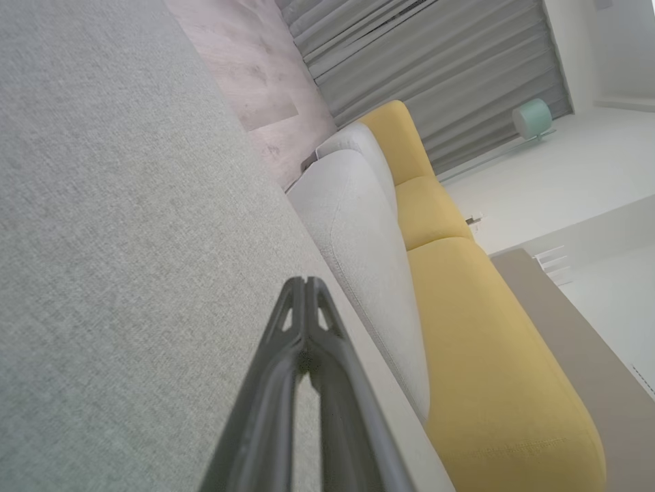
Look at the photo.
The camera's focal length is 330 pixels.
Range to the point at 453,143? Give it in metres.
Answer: Approximately 3.509 metres
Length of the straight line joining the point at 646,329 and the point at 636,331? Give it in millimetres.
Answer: Approximately 37 millimetres
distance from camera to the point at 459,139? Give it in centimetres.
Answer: Approximately 348.8 centimetres
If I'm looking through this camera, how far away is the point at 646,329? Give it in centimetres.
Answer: Approximately 141.2 centimetres
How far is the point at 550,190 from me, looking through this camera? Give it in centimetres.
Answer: Approximately 222.1 centimetres
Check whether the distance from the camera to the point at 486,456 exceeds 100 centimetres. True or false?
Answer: False
